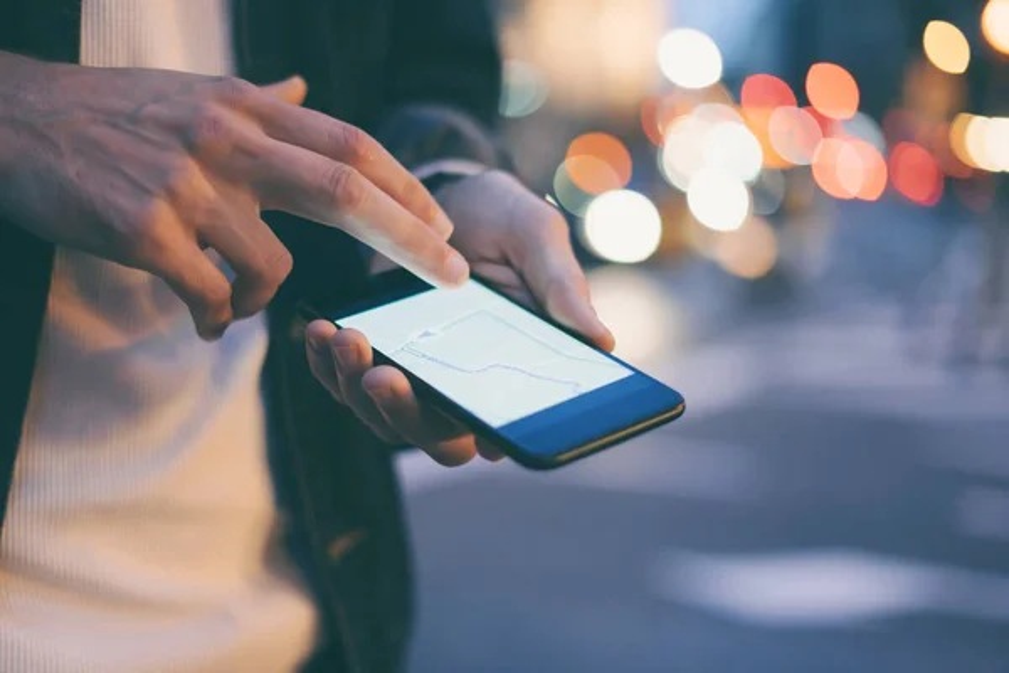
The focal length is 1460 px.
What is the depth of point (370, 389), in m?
0.442
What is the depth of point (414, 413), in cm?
45.2
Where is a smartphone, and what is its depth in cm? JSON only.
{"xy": [508, 370], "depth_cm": 48.0}
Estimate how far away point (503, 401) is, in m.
0.461
